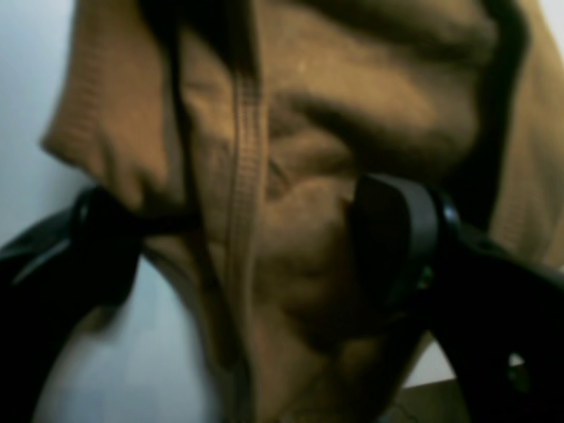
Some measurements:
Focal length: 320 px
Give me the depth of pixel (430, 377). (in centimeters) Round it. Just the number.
20
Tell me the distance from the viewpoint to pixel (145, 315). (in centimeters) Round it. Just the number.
12
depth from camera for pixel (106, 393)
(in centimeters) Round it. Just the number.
12
